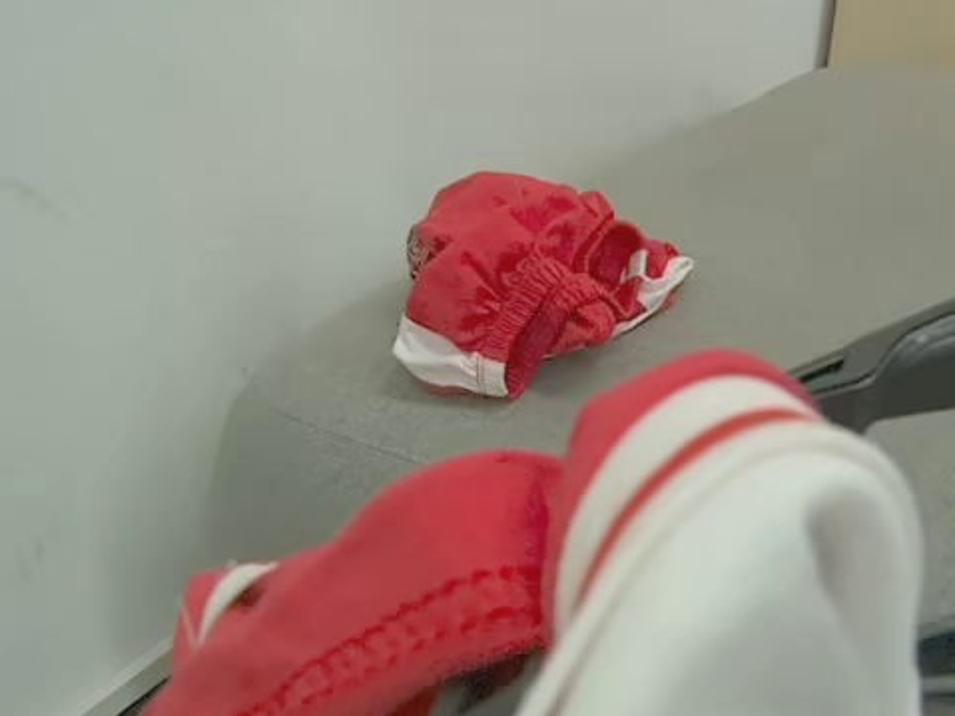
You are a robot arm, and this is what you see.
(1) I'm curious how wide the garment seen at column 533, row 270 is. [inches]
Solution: 6.1 in
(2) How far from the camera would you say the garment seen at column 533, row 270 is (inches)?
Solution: 21.3 in
